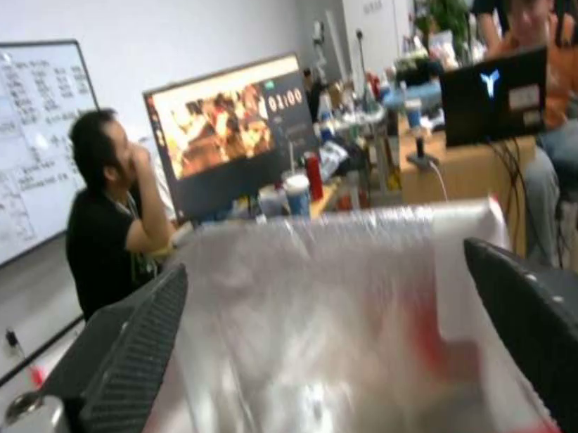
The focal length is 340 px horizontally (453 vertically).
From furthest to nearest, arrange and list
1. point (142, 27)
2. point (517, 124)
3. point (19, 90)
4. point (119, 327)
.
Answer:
point (142, 27)
point (19, 90)
point (517, 124)
point (119, 327)

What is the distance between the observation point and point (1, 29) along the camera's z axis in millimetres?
1988

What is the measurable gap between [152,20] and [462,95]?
2531 millimetres

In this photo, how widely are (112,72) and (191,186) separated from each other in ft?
6.039

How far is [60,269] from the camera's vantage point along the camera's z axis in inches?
90.10

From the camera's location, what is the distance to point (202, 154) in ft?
3.837

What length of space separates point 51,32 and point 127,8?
2.059 ft

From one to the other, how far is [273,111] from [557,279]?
122.7 cm

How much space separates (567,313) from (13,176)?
246.6 cm

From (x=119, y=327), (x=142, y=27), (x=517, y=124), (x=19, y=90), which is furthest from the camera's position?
(x=142, y=27)

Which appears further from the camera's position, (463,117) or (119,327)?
(463,117)

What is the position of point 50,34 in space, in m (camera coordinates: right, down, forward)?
(-1.498, -0.862, 2.205)

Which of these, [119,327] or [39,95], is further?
[39,95]

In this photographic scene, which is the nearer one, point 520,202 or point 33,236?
point 520,202

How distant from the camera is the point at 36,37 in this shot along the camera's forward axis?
2.140 metres

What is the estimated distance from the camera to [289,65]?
51.23 inches

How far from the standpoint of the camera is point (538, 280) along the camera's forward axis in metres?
0.085

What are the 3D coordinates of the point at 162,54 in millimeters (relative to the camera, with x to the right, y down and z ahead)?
(-1069, -1022, 2950)

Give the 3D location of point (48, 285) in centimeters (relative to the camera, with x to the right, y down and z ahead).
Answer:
(-156.1, 33.4, 222.5)

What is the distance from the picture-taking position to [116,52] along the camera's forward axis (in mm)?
2588

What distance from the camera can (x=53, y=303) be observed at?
224.2cm

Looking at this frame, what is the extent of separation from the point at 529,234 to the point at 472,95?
0.536m

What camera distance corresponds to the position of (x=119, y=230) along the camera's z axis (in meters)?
1.278
